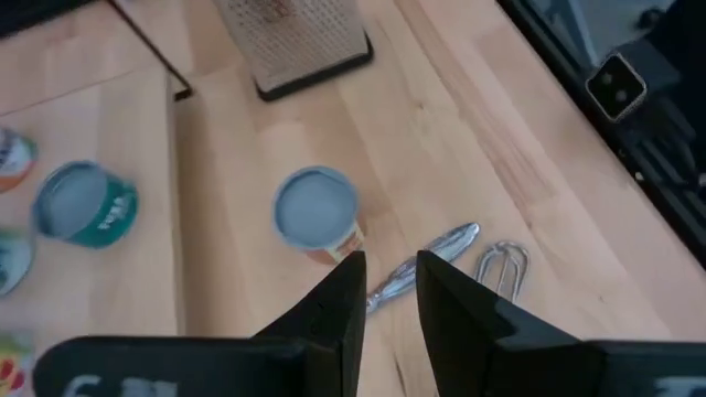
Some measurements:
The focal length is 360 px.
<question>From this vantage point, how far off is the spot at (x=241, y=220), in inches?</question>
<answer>I'd estimate 12.9 inches.</answer>
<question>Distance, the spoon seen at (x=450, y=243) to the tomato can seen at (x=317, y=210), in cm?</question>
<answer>~11.0 centimeters</answer>
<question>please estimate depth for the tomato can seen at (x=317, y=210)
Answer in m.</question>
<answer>Looks like 0.251 meters.</answer>
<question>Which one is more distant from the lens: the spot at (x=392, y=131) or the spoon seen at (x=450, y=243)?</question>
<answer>The spot at (x=392, y=131), it's more distant.</answer>
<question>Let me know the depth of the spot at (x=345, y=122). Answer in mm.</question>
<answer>346 millimeters.</answer>
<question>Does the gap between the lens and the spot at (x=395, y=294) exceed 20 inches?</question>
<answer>Nope.</answer>
